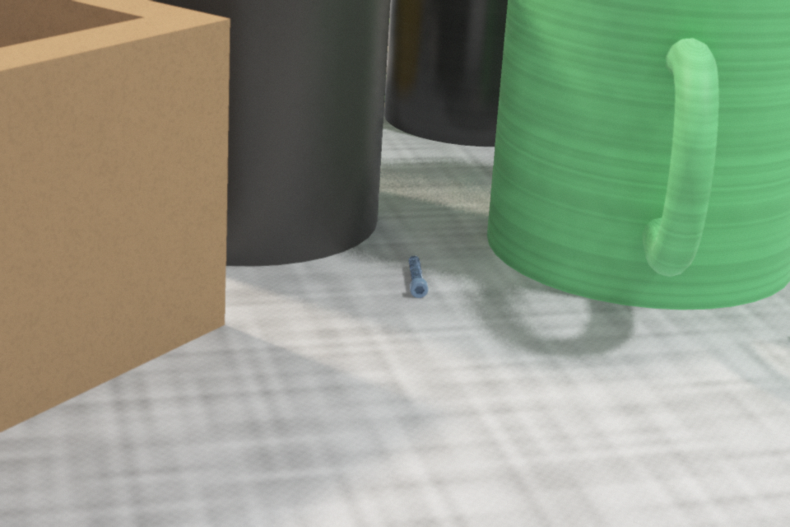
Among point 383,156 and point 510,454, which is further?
point 383,156

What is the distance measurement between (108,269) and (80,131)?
0.033 m

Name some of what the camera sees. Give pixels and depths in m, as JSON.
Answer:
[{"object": "mug", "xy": [618, 147], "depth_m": 0.357}]

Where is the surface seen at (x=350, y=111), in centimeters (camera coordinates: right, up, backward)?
(-1.2, 4.0, -37.9)

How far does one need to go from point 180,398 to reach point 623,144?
128 millimetres

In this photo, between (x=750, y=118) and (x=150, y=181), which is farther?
(x=750, y=118)

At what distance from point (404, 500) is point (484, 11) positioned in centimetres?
23.8

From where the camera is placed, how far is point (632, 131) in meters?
0.355

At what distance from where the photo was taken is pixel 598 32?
350 mm

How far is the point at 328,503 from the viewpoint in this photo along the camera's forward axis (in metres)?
0.274

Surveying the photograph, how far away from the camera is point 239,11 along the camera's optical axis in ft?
1.162

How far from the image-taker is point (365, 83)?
38.1 centimetres

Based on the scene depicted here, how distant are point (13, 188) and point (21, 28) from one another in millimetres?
75

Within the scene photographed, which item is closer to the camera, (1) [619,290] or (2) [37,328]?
(2) [37,328]

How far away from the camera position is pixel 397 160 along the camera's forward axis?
473mm

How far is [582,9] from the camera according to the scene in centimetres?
35.1

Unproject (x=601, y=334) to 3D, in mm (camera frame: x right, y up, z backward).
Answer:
(51, -18, -353)

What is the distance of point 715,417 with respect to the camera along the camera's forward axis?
0.316m
